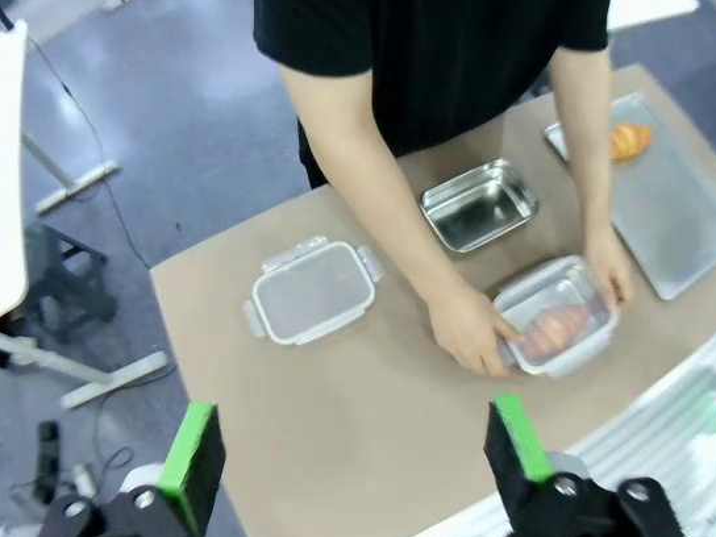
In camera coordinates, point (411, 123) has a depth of 72.7 cm.
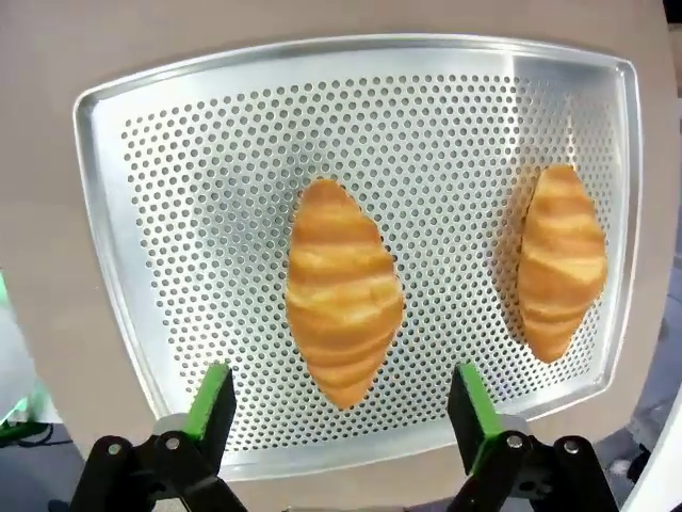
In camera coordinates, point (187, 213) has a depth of 22.4 cm.
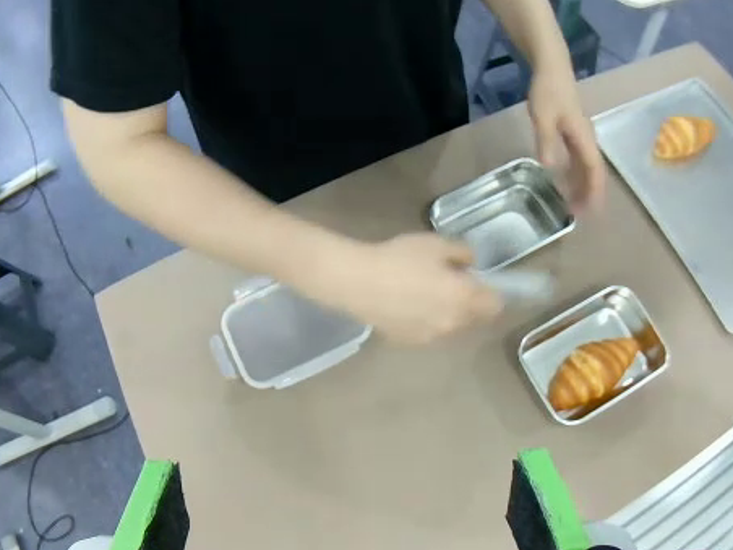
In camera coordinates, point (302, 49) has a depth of 63.7 cm.
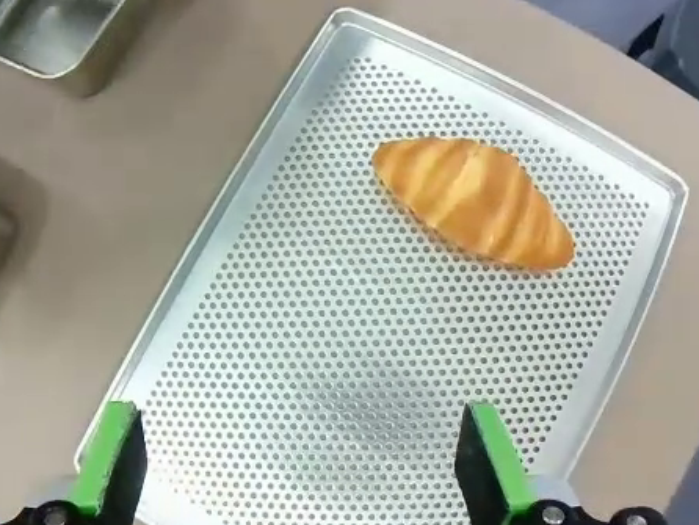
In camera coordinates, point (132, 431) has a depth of 12.0 cm.
